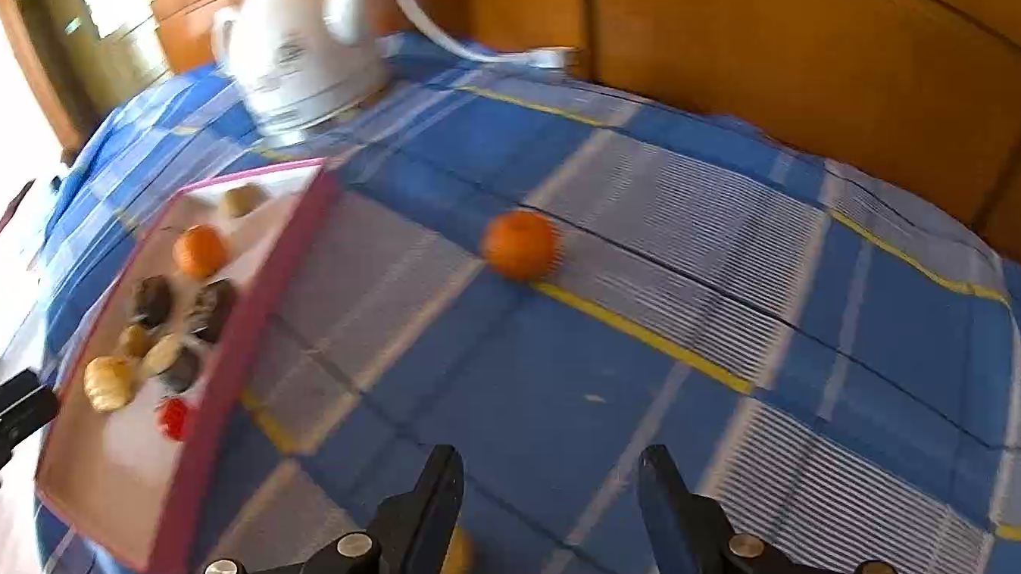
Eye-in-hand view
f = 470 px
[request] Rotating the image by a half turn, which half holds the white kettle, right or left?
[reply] Right.
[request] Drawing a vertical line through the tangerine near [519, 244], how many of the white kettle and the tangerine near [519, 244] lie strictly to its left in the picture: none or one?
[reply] One.
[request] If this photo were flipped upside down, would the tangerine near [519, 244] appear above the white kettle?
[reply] Yes.
